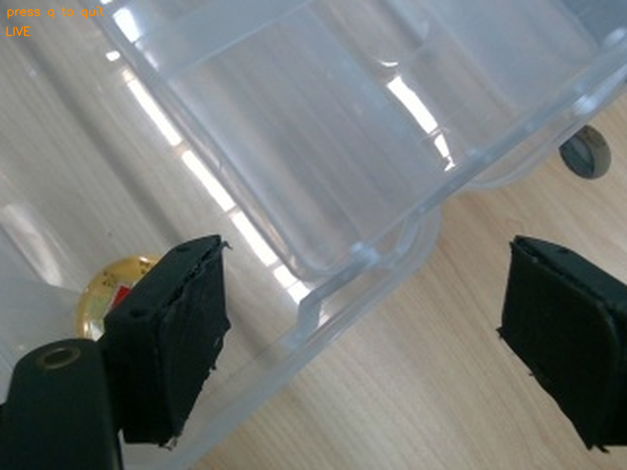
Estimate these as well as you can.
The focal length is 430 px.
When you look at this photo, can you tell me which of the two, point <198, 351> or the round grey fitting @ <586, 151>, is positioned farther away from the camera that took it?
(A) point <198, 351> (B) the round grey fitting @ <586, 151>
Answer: B
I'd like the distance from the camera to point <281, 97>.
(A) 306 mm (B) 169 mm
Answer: A
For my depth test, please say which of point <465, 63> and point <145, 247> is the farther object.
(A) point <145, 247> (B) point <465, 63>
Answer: B
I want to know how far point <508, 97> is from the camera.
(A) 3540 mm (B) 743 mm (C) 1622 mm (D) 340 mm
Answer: D
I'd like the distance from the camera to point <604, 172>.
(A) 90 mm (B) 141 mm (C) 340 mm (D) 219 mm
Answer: C
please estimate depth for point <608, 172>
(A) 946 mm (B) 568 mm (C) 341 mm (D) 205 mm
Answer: C
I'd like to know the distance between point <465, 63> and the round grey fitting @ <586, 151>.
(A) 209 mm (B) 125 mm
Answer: B
